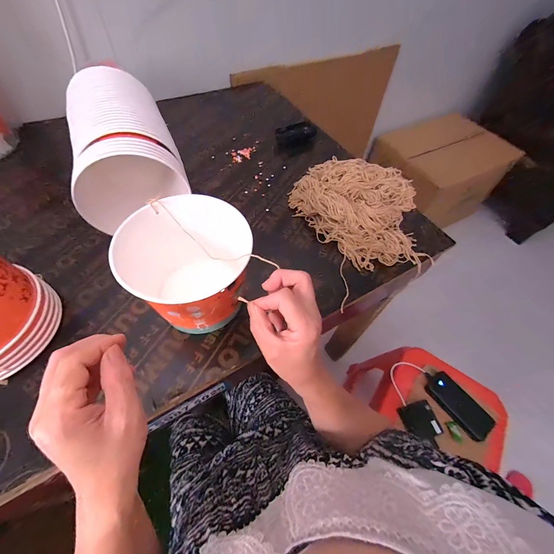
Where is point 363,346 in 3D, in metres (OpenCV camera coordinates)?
(0.489, 0.393, 1.487)

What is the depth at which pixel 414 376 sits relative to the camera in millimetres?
712

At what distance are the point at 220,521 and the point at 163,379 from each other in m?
0.173

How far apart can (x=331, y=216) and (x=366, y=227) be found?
0.068 metres

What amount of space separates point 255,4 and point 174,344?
0.929 m

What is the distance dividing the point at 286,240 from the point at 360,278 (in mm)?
157

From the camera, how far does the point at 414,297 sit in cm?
110.0

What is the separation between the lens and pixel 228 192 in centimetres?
57.7

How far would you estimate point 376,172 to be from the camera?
503 millimetres

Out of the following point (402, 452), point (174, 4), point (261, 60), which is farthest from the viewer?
point (261, 60)

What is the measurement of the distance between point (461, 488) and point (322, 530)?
0.115 meters

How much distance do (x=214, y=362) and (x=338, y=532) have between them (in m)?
0.232

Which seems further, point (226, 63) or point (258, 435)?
point (226, 63)

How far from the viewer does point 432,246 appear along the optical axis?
1.902ft

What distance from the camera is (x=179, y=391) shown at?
1.162 feet

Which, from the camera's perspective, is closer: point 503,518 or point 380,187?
point 503,518

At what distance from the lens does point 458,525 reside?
0.621 ft

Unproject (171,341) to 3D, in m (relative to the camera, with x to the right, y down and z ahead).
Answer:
(-0.156, 0.095, 0.385)

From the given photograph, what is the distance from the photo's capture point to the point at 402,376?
711 mm

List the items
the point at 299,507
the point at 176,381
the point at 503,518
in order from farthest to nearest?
the point at 176,381 > the point at 299,507 > the point at 503,518

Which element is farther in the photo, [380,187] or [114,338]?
[380,187]

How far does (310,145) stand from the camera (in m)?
0.713

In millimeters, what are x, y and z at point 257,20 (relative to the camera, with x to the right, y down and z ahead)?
(-57, -738, 753)
